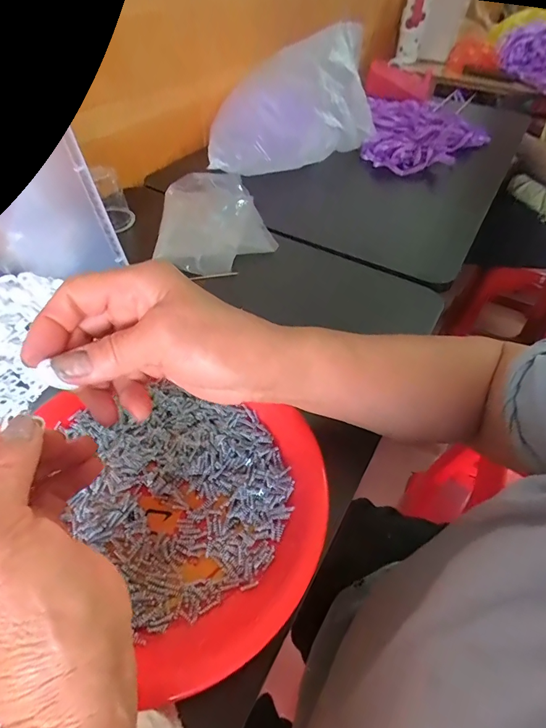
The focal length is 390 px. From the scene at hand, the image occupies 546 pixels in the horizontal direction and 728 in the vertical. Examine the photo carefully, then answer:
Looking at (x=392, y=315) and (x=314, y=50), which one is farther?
(x=314, y=50)

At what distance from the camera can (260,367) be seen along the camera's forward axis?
219mm

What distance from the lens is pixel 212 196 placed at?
569 millimetres

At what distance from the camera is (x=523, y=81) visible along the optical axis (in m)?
1.065

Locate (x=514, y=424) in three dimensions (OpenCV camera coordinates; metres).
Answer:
(0.171, 0.043, 0.278)

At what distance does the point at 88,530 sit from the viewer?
10.37 inches

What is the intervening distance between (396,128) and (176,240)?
0.519 meters

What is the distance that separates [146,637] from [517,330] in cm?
172.5

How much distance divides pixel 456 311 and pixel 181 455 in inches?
57.03

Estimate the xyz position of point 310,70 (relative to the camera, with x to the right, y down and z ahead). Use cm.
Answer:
(5.8, -44.7, 60.1)

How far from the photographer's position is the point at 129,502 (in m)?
0.278

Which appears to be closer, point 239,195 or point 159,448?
point 159,448

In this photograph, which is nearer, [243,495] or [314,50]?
[243,495]

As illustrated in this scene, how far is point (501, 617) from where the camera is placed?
19.7cm

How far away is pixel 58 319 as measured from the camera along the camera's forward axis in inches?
8.50

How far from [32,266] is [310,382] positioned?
13.55 inches

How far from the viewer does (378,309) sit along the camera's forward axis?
0.519 metres

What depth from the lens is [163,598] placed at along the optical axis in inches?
9.55

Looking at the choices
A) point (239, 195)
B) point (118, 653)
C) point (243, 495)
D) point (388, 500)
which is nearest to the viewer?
point (118, 653)

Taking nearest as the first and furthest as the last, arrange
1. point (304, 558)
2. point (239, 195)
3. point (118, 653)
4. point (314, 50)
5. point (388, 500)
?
point (118, 653) → point (304, 558) → point (239, 195) → point (314, 50) → point (388, 500)

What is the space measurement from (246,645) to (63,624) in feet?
0.364

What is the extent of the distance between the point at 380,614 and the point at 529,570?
121 millimetres

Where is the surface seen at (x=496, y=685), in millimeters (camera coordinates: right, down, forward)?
(101, 145, 178)
